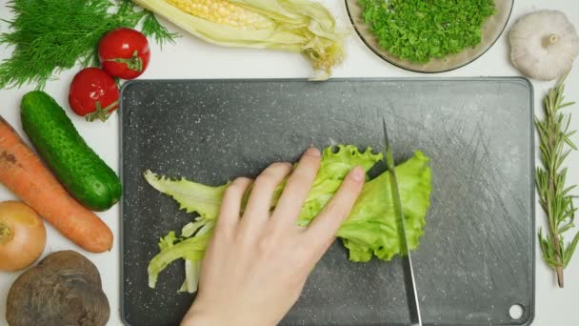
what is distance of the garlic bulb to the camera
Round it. Roughly 27 inches from the viewpoint.
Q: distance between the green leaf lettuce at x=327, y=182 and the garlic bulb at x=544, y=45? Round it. Just about 8 inches.
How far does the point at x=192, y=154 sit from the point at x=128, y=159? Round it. It's about 2 inches.
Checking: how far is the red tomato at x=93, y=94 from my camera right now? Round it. Approximately 28 inches.
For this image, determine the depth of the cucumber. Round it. About 28 inches from the camera.
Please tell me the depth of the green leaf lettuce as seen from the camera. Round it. Close to 27 inches.
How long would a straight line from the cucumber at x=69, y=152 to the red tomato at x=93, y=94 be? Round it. 2 inches or so.
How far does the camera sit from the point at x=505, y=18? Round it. It's roughly 28 inches from the lens.
